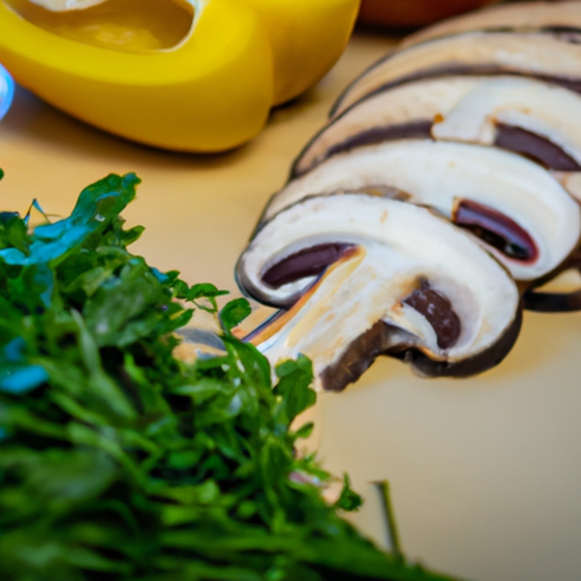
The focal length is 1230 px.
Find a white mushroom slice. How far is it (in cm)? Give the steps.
Location: (379, 290)
Endpoints: (240, 265), (516, 312)
Apparent size = √((516 - 240)² + (312 - 265)²) = 280 px
Physical size ≈ 4.7 cm
Distance from the camera = focal length · physical size / apparent size = 1230 · 4.7 / 280 = 20.6 cm
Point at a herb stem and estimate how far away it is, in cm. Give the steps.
Location: (389, 517)
Endpoints: (382, 479), (399, 558)
Apparent size = √((399 - 382)² + (558 - 479)²) = 81 px
Physical size ≈ 1.2 cm
Distance from the camera = focal length · physical size / apparent size = 1230 · 1.2 / 81 = 18.2 cm
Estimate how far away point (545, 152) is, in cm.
22.1
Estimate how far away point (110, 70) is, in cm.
23.1
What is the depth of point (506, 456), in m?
0.193
